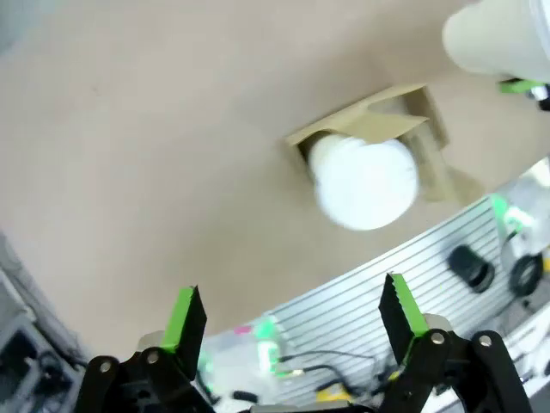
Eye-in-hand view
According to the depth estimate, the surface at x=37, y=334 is 1413 millimeters from the camera.
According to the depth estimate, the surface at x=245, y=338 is 665 millimeters from the camera.
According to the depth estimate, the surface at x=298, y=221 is 454 millimeters from the camera.
